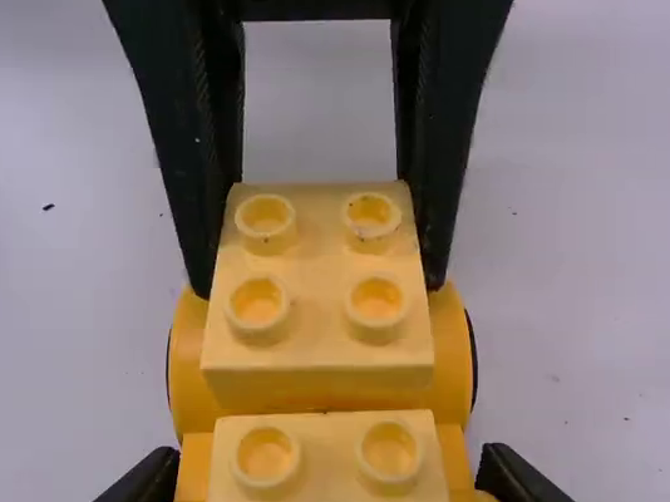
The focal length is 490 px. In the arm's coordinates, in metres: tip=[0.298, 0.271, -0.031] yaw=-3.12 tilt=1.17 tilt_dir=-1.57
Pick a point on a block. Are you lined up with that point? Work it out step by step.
Block: at (326, 501)
Spot straight below the gripper: (338, 474)
Gap right in the image ≈ -0.002 m
Gap up in the image ≈ -0.015 m
Image right, in the arm's axes = (cos(yaw), sin(yaw)) = (cos(-3.12), sin(-3.12)) = (-1.000, -0.022)
Image up, in the arm's axes = (-sin(yaw), cos(yaw)) = (0.022, -1.000)
Move = gap right × image right + gap up × image up = -0.002 × (-1.000, -0.022) + (-0.015) × (0.022, -1.000) = (0.002, 0.015) m
Goal = tip + move = (0.298, 0.271) + (0.002, 0.015) = (0.300, 0.286) m
Length of the move = √(0.002² + 0.015²) = 0.015 m
Lined up (within 0.02 m)? 0.015 < 0.02, so yes
